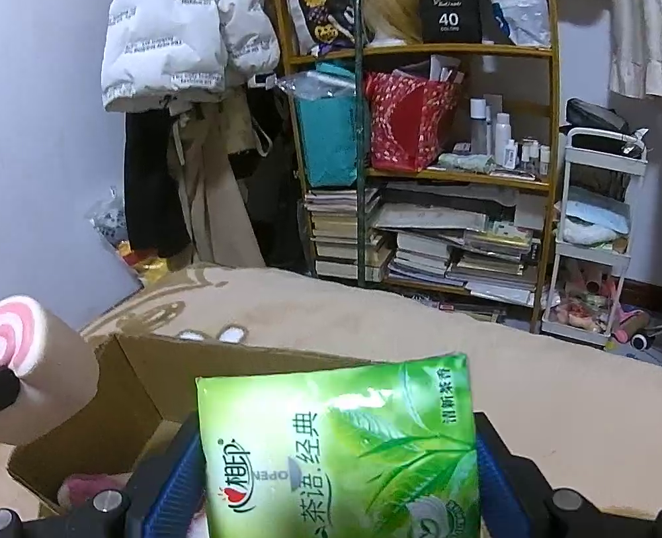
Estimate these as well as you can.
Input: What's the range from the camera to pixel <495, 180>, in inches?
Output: Roughly 36.2 in from the viewpoint.
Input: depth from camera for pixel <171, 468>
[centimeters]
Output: It's roughly 8.2 cm from the lens.
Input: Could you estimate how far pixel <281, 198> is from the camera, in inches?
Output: That's 49.7 in.
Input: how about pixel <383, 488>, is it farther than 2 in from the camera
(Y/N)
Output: Y.
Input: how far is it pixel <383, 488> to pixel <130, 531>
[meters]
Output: About 0.058 m apart.
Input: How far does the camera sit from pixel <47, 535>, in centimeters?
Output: 5.7 cm from the camera.
